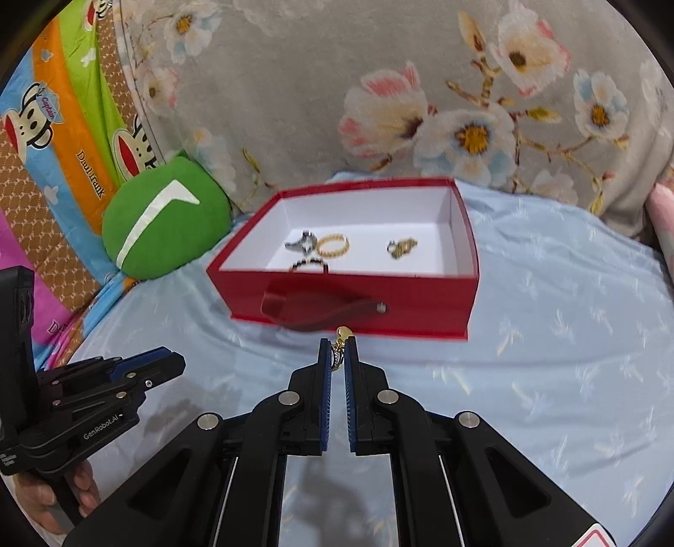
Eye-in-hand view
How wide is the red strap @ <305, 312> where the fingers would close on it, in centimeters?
4.1 centimeters
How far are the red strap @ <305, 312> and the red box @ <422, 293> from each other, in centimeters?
13.2 centimeters
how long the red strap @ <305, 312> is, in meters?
0.122 meters
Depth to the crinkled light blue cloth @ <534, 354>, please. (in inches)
8.8 inches
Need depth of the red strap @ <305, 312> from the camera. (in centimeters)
29.6 centimeters
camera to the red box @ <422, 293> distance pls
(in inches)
9.4 inches
